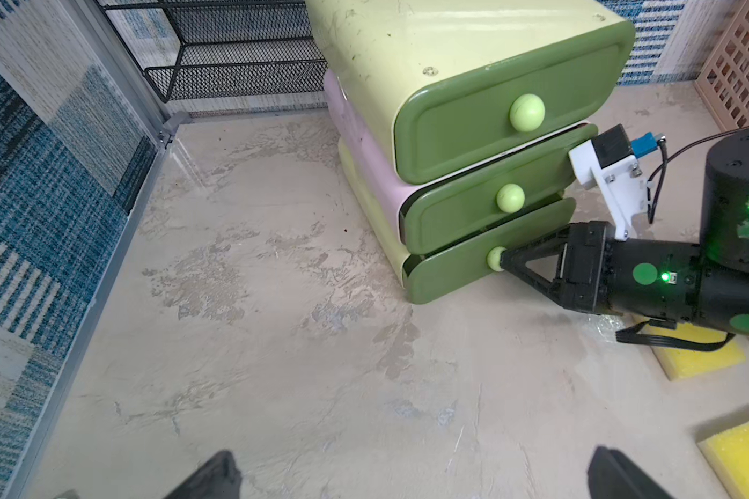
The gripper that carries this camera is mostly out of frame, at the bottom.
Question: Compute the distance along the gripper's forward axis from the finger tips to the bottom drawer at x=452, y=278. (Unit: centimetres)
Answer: roughly 26.7 cm

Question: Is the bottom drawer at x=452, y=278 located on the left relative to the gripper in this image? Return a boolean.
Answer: false

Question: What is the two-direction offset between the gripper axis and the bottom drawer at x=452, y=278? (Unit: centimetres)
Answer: 3.3 cm to the right, then 9.2 cm down

